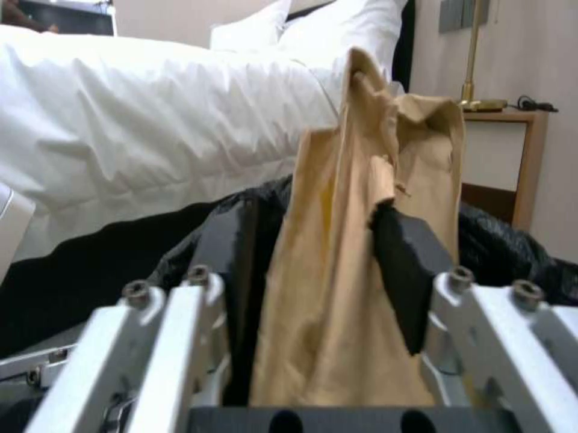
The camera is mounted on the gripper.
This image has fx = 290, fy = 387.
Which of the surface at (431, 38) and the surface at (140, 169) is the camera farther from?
the surface at (431, 38)
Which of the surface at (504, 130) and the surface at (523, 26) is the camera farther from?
the surface at (523, 26)
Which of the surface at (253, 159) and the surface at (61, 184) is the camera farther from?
the surface at (253, 159)
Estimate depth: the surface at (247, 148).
653 millimetres
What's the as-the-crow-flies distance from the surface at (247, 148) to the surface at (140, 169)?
229 millimetres
